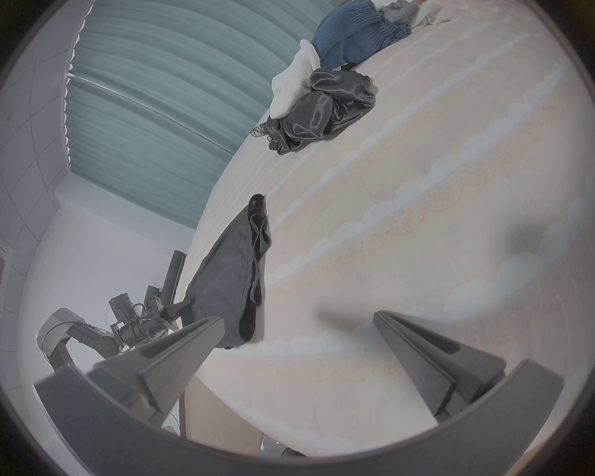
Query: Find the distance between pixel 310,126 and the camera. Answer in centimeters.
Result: 20.0
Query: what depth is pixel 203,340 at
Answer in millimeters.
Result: 67
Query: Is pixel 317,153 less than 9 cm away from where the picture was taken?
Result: Nope.
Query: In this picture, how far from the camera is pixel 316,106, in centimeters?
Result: 18.4
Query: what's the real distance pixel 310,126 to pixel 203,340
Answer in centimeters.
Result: 25.3
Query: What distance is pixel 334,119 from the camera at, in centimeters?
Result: 18.2
